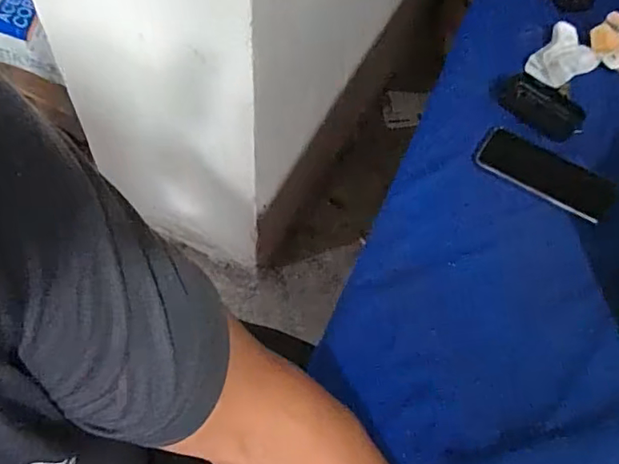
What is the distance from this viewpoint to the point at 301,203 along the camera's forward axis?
1.50 m

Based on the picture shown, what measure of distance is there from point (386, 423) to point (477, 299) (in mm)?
172

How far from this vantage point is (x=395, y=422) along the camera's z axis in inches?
18.44

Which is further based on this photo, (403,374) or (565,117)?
(565,117)

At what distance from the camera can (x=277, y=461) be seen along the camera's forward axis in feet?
0.98

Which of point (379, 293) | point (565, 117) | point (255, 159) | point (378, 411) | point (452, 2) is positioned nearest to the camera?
point (378, 411)

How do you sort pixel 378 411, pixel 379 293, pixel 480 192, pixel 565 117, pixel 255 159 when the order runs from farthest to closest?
pixel 255 159, pixel 565 117, pixel 480 192, pixel 379 293, pixel 378 411

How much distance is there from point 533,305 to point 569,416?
0.379 feet

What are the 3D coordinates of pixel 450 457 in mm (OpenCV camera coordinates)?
(121, 194, 456)

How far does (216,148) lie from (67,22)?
0.34 m

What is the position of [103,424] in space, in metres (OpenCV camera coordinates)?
(-0.092, 0.086, 0.240)

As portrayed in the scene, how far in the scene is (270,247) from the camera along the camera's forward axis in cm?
142.2

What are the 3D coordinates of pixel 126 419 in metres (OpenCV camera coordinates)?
(-0.082, 0.084, 0.240)

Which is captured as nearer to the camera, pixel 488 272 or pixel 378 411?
pixel 378 411

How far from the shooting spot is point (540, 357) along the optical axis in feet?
1.72

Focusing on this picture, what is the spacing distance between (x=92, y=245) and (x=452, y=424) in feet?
1.26

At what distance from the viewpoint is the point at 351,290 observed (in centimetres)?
55.2

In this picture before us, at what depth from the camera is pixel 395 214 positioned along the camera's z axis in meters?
0.61

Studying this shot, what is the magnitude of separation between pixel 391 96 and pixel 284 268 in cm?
65.0

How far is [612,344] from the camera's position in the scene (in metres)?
0.54

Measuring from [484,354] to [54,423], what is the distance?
412mm

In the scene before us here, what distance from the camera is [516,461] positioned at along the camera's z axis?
0.46m

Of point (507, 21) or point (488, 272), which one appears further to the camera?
point (507, 21)
